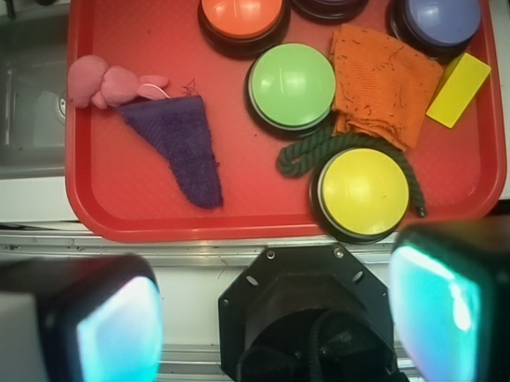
Prompt: Let's figure out how wide the yellow block at (460, 90) is.
Response: 0.037 m

Prompt: how big is the yellow block at (460, 90) lengthwise
Response: 0.072 m

Prompt: Where along the depth axis is the dark purple knitted cloth at (179, 146), counting from the camera?
Response: 0.277 m

Prompt: Say the depth of the red tray at (109, 206).
Response: 0.286 m

Prompt: In three-dimensional space, how far apart are the purple button at (444, 10) and the orange cloth at (379, 95)?
Response: 0.107 m

